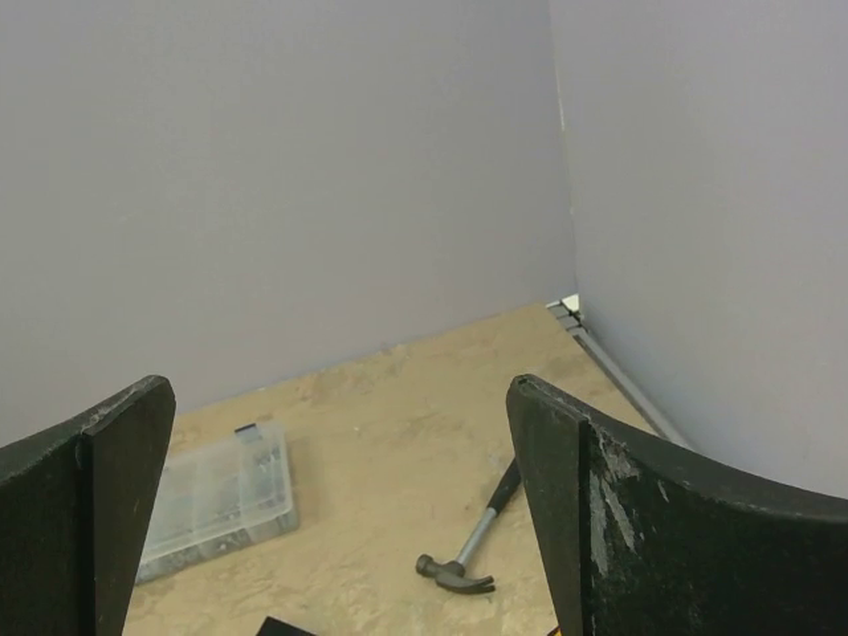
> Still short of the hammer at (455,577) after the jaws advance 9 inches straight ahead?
No.
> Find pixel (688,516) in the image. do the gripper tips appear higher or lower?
Higher.
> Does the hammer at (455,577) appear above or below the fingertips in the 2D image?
Below.
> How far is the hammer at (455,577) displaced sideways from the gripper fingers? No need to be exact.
9 centimeters right.
